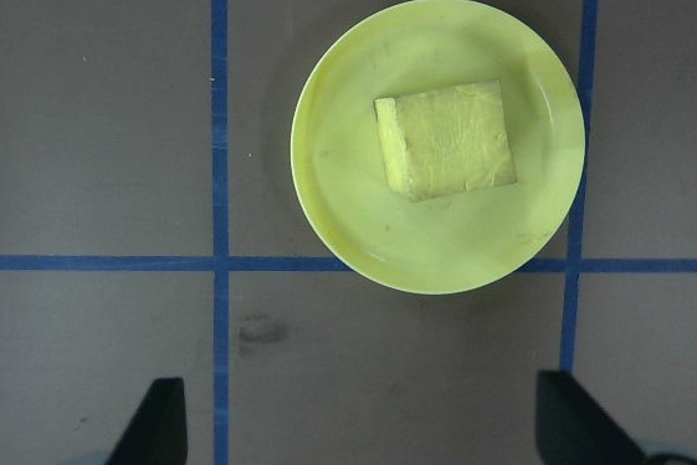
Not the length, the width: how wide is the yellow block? 7.6 centimeters
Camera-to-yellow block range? 32.6 centimeters
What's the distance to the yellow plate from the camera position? 37.1 centimeters
